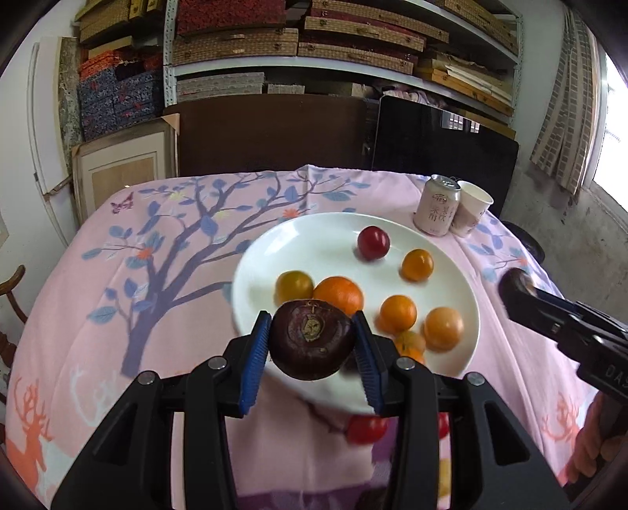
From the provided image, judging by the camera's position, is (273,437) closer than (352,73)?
Yes

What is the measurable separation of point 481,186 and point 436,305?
4.138ft

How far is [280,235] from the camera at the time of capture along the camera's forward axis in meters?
0.286

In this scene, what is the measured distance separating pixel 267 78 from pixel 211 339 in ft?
3.657

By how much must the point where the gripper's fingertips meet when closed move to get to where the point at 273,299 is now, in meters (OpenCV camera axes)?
(-0.037, 0.007, 0.109)

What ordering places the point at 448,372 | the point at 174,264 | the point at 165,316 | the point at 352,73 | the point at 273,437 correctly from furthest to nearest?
the point at 352,73, the point at 174,264, the point at 165,316, the point at 448,372, the point at 273,437

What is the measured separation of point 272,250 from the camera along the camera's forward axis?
0.897 ft

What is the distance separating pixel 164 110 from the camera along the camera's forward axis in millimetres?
766

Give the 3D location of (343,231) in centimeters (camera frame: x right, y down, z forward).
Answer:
(4.4, -3.7, 32.3)

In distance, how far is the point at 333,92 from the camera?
3.035 ft

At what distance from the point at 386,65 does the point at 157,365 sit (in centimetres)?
123.1

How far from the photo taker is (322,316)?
4.43 inches

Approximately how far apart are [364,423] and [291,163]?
103.3 cm

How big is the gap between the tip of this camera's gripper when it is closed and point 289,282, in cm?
8.9

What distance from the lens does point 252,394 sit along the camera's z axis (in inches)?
2.93

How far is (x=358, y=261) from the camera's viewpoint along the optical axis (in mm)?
297

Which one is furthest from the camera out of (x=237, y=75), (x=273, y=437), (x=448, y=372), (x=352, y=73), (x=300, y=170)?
(x=352, y=73)

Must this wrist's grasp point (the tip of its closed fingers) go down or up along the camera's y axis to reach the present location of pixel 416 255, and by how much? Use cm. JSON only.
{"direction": "up", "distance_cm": 3.9}

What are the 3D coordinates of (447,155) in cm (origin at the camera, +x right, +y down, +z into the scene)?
(66.9, -50.8, 96.6)

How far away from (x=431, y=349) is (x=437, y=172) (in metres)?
1.091

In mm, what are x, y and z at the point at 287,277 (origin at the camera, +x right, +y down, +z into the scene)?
(-21, 17, 220)

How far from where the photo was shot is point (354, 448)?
0.142 metres

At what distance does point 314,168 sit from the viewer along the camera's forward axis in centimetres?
51.8

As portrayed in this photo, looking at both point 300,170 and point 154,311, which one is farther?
point 300,170

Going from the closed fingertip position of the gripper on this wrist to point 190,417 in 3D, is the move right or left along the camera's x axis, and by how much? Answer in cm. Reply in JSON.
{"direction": "left", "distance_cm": 3.3}

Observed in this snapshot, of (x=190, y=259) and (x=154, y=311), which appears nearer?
(x=154, y=311)

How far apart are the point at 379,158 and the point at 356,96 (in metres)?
0.323
